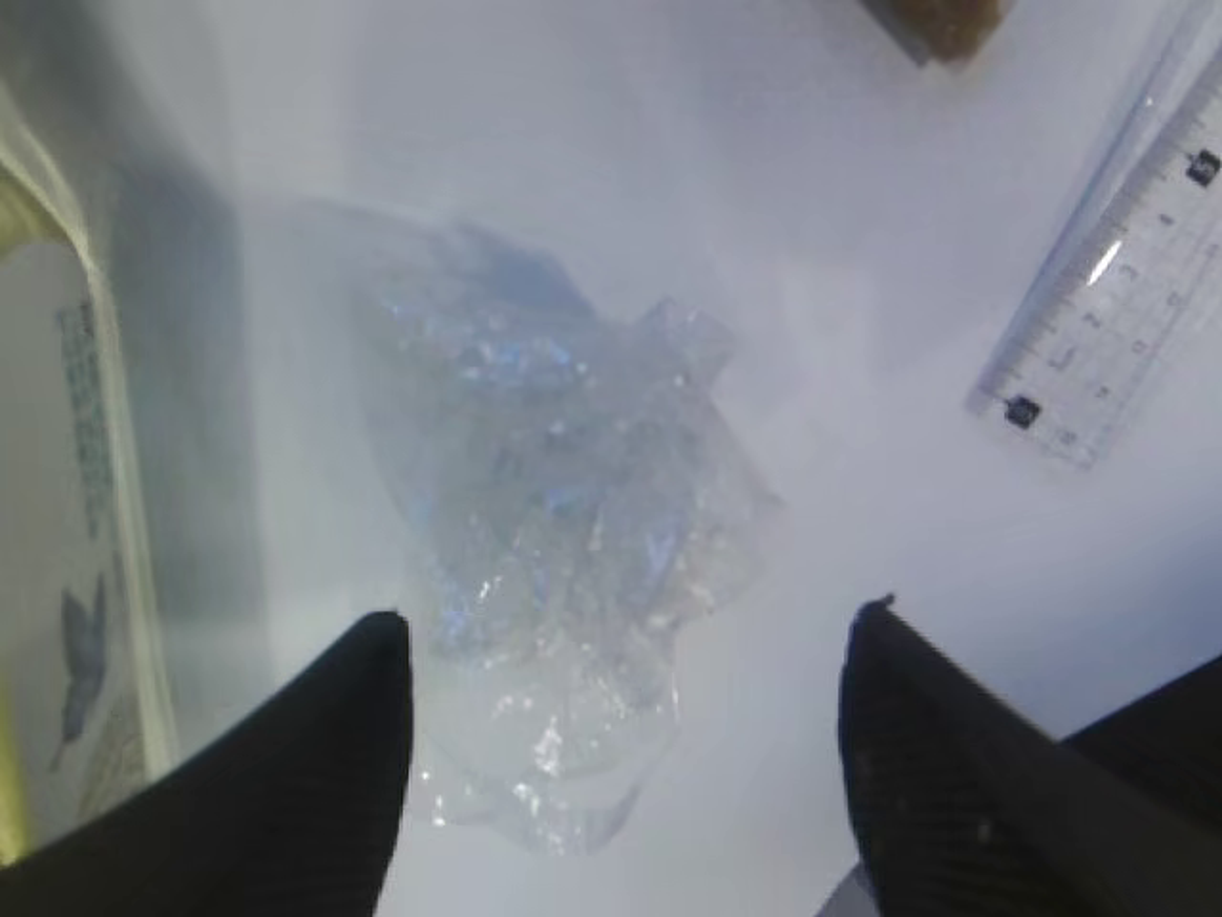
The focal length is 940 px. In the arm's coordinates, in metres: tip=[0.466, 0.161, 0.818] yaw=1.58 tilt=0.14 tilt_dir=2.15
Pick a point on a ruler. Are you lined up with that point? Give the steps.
Ruler: pixel (1127, 287)
Where the gripper would land: (593, 520)
Offset right in the image ~ 0.096 m
Offset up in the image ~ 0.041 m
Image right, in the arm's axes = (cos(yaw), sin(yaw)) = (cos(1.58), sin(1.58)) = (-0.009, 1.000)
Image up, in the arm's axes = (-sin(yaw), cos(yaw)) = (-1.000, -0.009)
Move = offset right * image right + offset up * image up = 0.096 * (-0.009, 1.000) + 0.041 * (-1.000, -0.009) = (-0.042, 0.096) m
Goal = tip + move = (0.466, 0.161) + (-0.042, 0.096) = (0.424, 0.257) m
Length of the move = sqrt((-0.042)**2 + 0.096**2) = 0.105 m
Lined up (within 0.02 m)? 0.105 >= 0.02, so no
